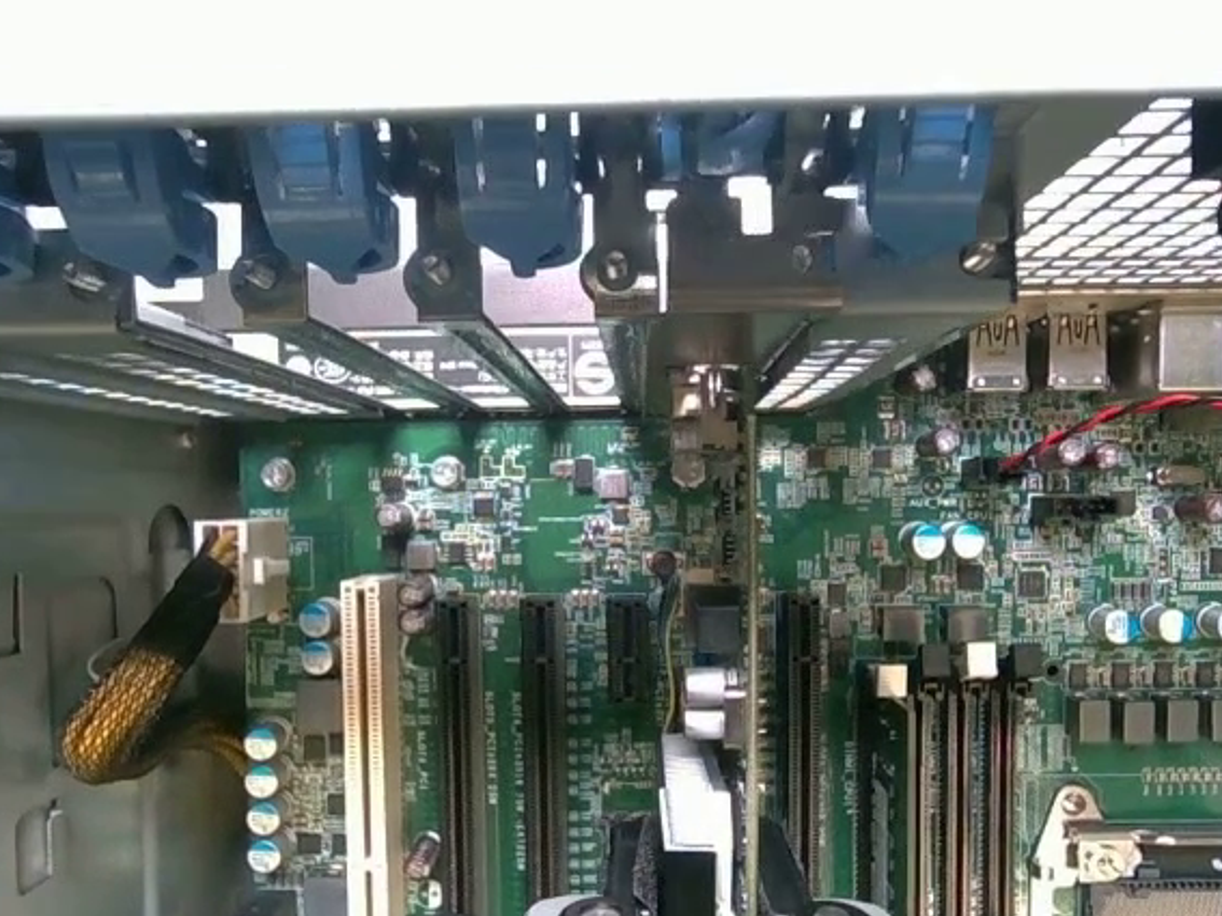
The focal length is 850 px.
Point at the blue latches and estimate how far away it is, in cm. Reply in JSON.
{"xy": [514, 186], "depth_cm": 8.2}
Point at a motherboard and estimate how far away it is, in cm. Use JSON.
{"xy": [524, 518], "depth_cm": 20.8}
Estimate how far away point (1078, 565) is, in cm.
20.5
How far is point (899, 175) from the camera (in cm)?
8.2
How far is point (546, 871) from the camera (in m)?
0.209
